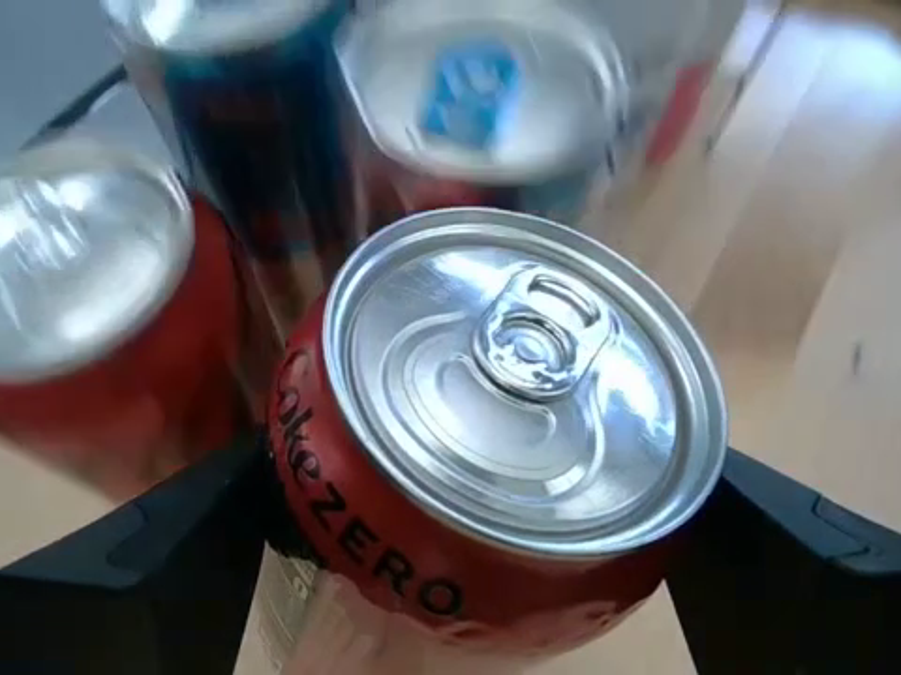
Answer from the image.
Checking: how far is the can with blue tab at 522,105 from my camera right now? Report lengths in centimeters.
10.9 cm.
